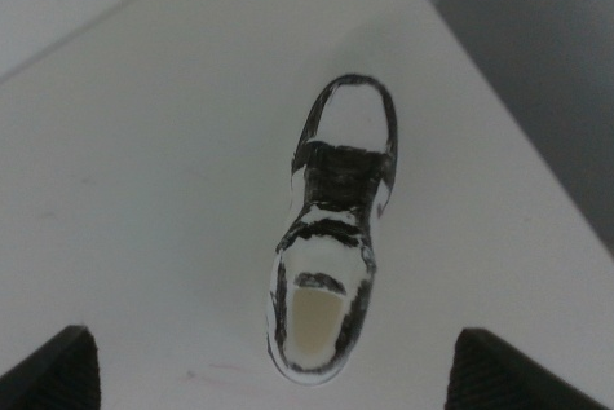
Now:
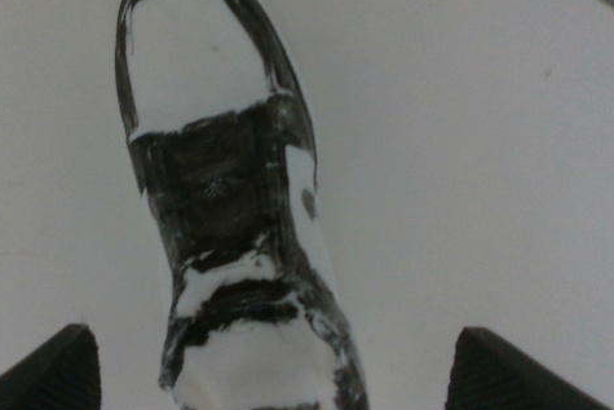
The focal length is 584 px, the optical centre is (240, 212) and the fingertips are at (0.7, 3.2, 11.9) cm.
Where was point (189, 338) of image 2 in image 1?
[302, 232]
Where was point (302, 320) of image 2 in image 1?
[358, 248]
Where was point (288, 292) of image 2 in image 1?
[357, 234]
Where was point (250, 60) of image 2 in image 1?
[382, 133]
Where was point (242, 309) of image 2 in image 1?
[332, 231]
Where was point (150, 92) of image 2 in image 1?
[328, 124]
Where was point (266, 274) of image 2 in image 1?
[350, 222]
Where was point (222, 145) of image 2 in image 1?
[353, 162]
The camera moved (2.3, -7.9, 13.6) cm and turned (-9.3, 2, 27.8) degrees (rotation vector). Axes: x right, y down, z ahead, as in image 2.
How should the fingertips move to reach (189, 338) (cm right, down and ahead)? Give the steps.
Same point in image 1: (302, 232)
Lens distortion: small
Without the rotation = (302, 232) rotated by (9.3, -2, -27.8) degrees = (262, 114)
Disparity in y = 114 − 338 = -224 px
Pixels from centre = 114 − 212 = -98 px
Depth = (focal length × move down − pixels from centre × move ahead) / disparity = (584 × (-7.9) − (-98) × 13.6) / (-224) = (-4613.6 − (-1332.8)) / (-224) = -3280.8 / (-224) = 14.6 cm
Right of the camera = (x − centre x) × depth / focal length = (189 − 240) × 14.6 / 584 = -1.3 cm
Down from the camera = (y − centre y) × depth / focal length = (338 − 212) × 14.6 / 584 = 3.1 cm
Offset = (right, down, depth) − fingertips = (-1.3, 3.1, 14.6) − (0.7, 3.2, 11.9) = (-2.0, -0.1, 2.7) cm
Between the fingers? no
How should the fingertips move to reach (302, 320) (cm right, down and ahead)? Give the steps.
Same point in image 1: (358, 248)
Lens distortion: small
Without the rotation = (358, 248) rotated by (9.3, -2, -27.8) degrees = (319, 102)
Disparity in y = 102 − 320 = -218 px
Pixels from centre = 102 − 212 = -110 px
Depth = (focal length × move down − pixels from centre × move ahead) / disparity = (584 × (-7.9) − (-110) × 13.6) / (-218) = (-4613.6 − (-1496)) / (-218) = -3117.6 / (-218) = 14.3 cm
Right of the camera = (x − centre x) × depth / focal length = (302 − 240) × 14.3 / 584 = 1.5 cm
Down from the camera = (y − centre y) × depth / focal length = (320 − 212) × 14.3 / 584 = 2.6 cm
Offset = (right, down, depth) − fingertips = (1.5, 2.6, 14.3) − (0.7, 3.2, 11.9) = (0.8, -0.6, 2.4) cm
Between the fingers? no
